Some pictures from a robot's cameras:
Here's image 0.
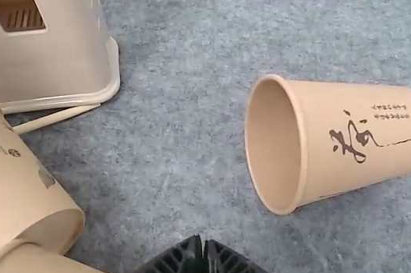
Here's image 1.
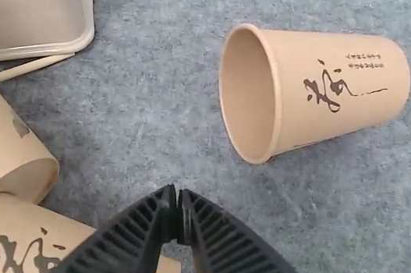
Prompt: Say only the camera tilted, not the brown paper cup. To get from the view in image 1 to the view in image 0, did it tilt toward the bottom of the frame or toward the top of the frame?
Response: toward the top of the frame

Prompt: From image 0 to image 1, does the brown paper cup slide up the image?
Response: yes

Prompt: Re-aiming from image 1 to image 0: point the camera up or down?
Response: up

